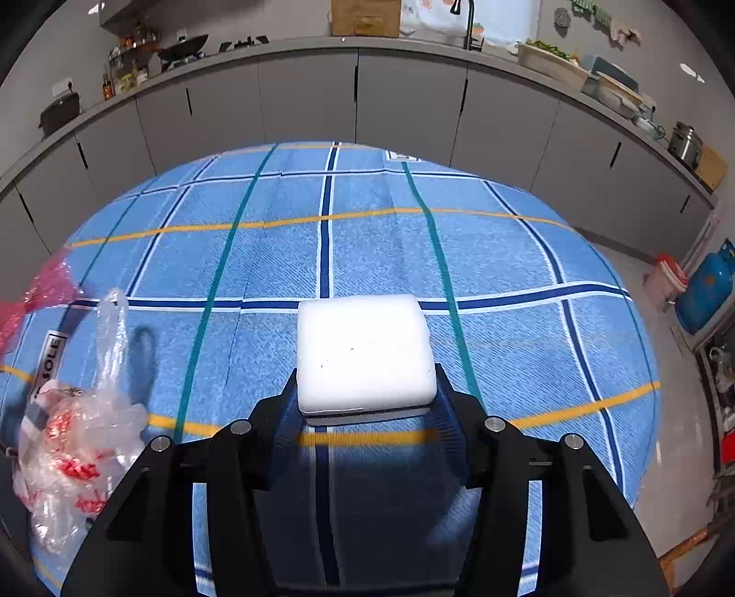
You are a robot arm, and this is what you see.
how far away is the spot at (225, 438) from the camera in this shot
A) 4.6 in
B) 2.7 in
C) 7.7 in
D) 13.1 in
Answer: B
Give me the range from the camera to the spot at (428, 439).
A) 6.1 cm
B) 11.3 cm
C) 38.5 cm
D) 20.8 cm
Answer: B
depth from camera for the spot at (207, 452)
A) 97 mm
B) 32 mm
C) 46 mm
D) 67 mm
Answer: D
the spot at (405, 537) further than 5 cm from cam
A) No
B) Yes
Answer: B
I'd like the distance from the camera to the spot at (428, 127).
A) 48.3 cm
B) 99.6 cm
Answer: B
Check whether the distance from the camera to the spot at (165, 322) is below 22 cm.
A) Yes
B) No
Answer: A
